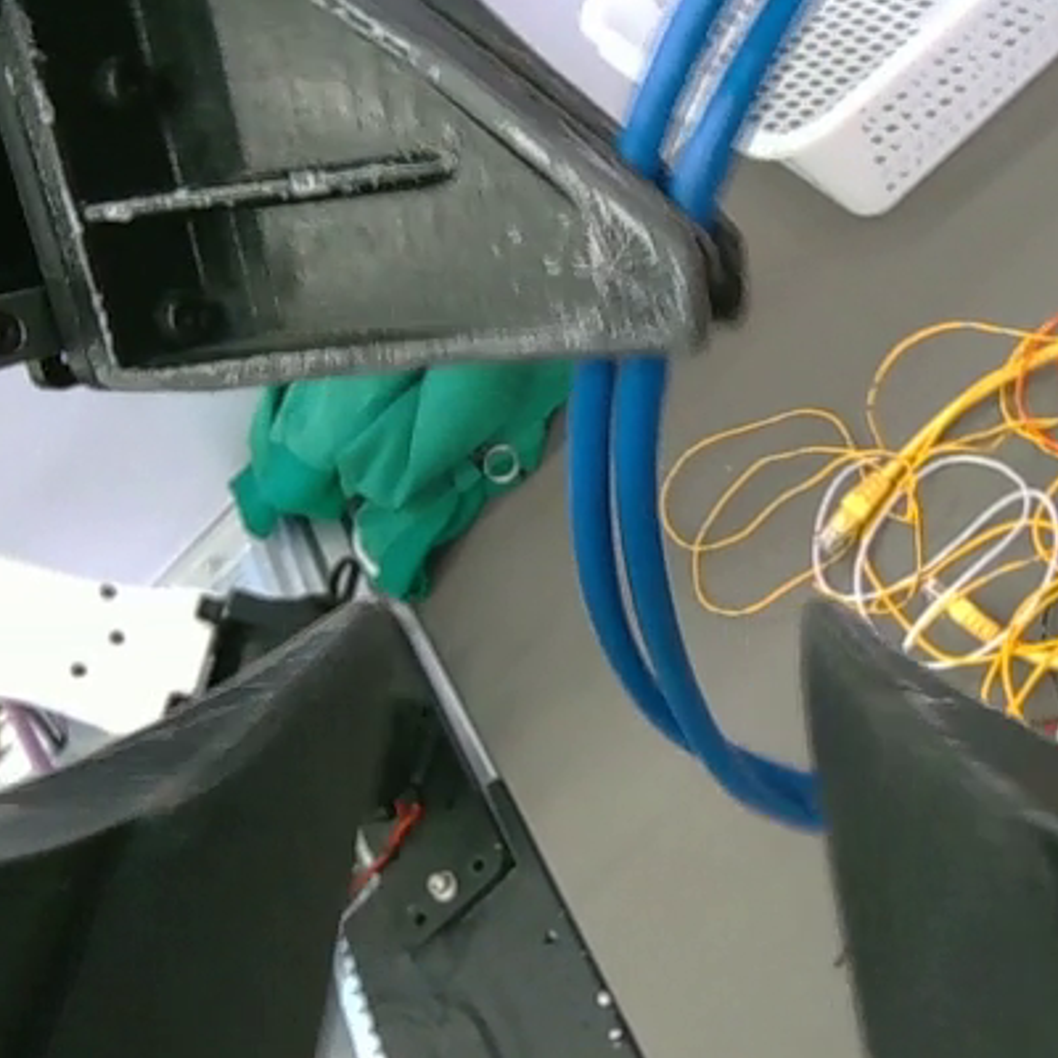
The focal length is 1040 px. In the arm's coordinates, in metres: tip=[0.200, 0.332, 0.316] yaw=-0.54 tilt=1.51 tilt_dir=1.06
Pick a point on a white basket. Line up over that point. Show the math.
White basket: at (871, 117)
Spot straight below the gripper: (673, 685)
Gap right in the picture: about 0.023 m
Gap up in the picture: about 0.364 m
Picture right, in the arm's axes = (cos(yaw), sin(yaw)) = (cos(-0.54), sin(-0.54)) = (0.858, -0.514)
Picture up, in the arm's axes = (-sin(yaw), cos(yaw)) = (0.514, 0.858)
Move = gap right * picture right + gap up * picture up = 0.023 * (0.858, -0.514) + 0.364 * (0.514, 0.858) = (0.207, 0.300) m
New position = tip + move = (0.200, 0.332) + (0.207, 0.300) = (0.407, 0.632) m
Length of the move = sqrt(0.207^2 + 0.300^2) = 0.364 m
Lined up before moving (within 0.02 m)? 0.364 >= 0.02, so no
